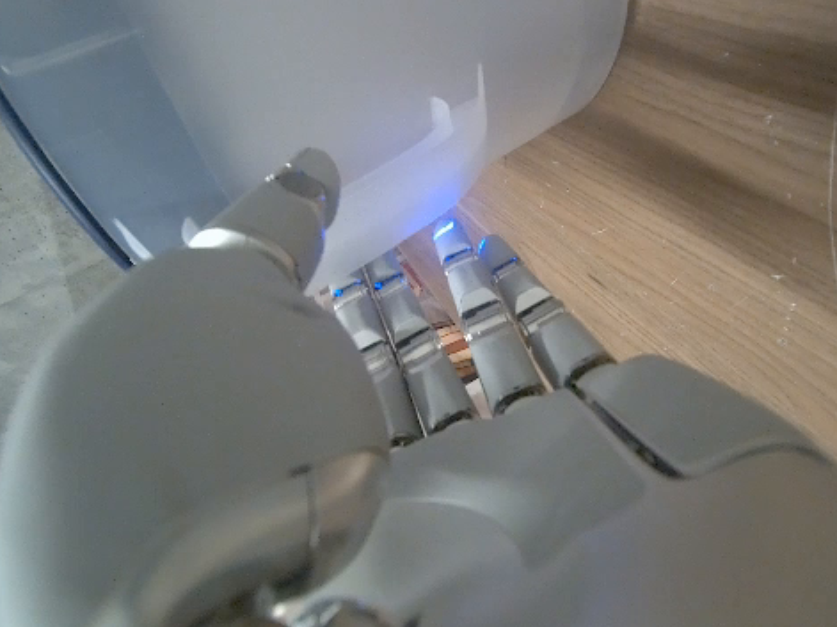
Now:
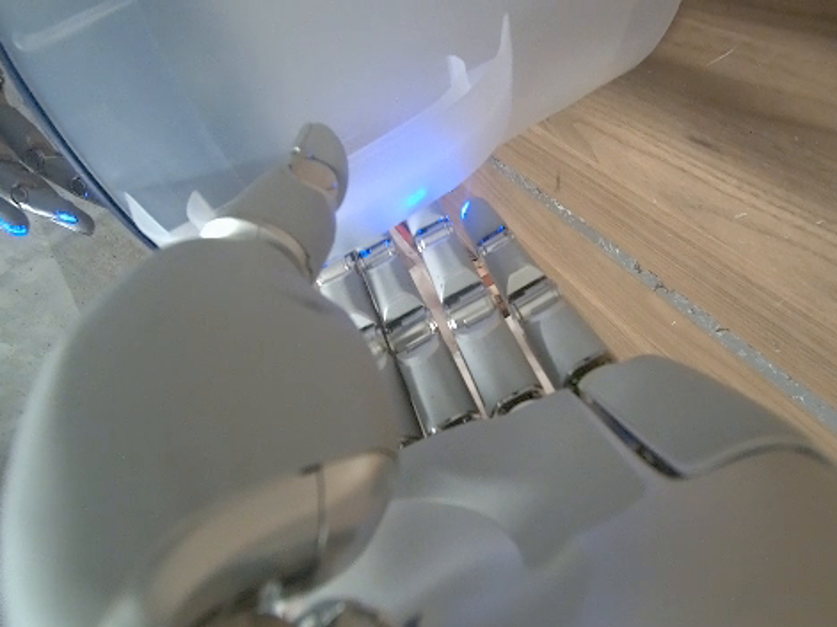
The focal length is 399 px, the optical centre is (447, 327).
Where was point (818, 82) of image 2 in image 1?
[649, 261]
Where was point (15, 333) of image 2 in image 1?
[16, 352]
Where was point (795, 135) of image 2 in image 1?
[644, 289]
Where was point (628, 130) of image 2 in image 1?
[552, 257]
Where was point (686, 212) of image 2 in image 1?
[592, 323]
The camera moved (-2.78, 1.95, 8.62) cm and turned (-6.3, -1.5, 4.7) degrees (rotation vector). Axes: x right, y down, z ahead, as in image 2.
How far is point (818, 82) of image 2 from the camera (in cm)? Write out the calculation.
In image 1: (649, 261)
Lens distortion: small, but non-square pixels can throw off triangulation
Depth by eye: about 18.7 cm
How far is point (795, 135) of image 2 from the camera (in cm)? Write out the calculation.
In image 1: (644, 289)
Lens distortion: small, but non-square pixels can throw off triangulation
Depth by eye: about 20.7 cm
